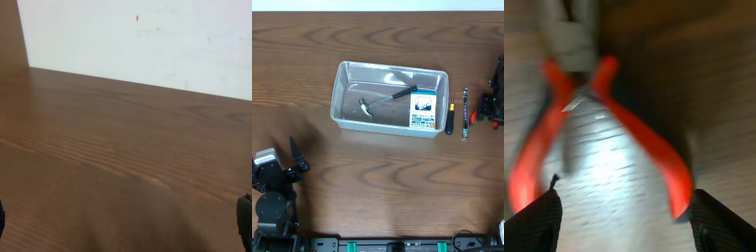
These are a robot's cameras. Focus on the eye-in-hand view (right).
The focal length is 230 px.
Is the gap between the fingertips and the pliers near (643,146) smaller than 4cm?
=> yes
